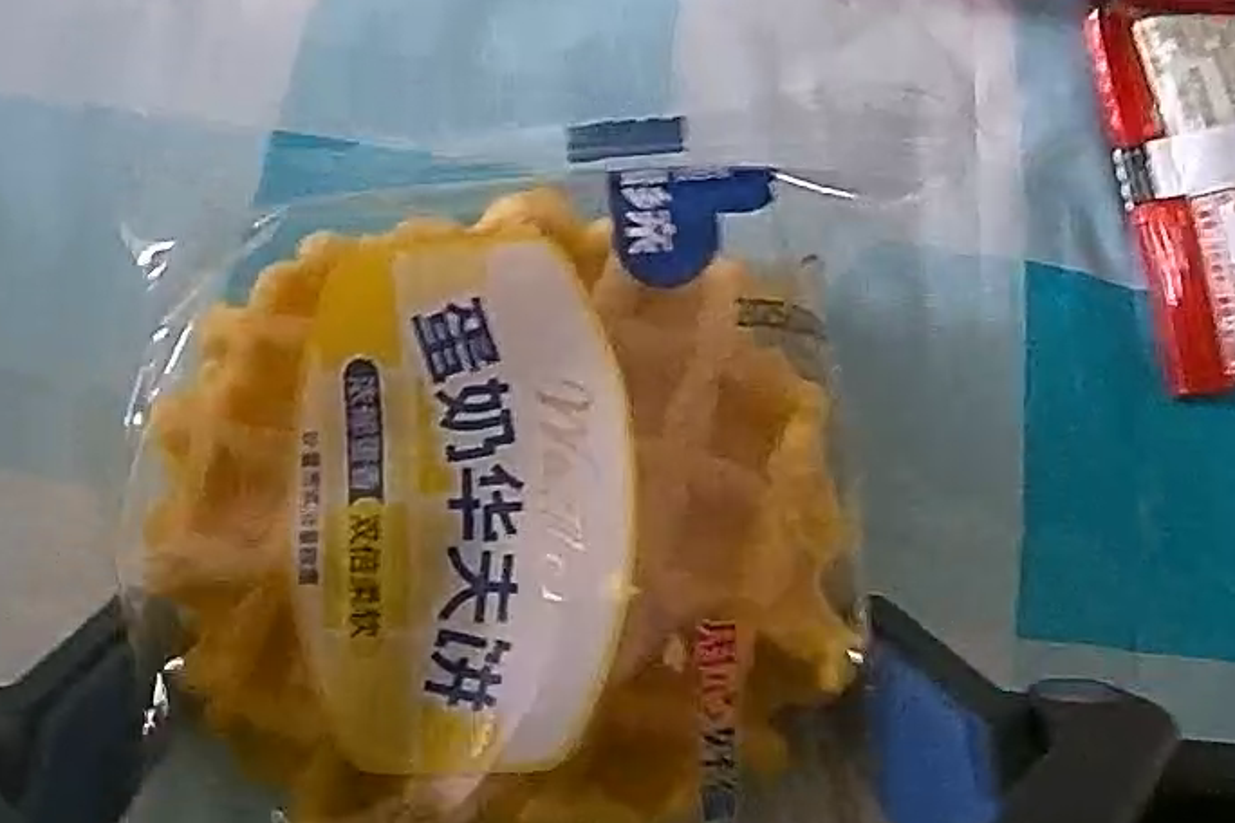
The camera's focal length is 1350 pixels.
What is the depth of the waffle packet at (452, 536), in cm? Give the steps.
Actual span ≈ 7.5 cm
Edges: (131, 577), (847, 488)
Span in the image = √((847 - 131)² + (577 - 488)²) = 722 px
Depth = focal length × actual span / span in the image = 1350 × 7.5 / 722 = 14.0 cm
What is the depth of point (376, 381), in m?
0.135
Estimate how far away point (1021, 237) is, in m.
0.189
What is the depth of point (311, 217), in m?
0.183
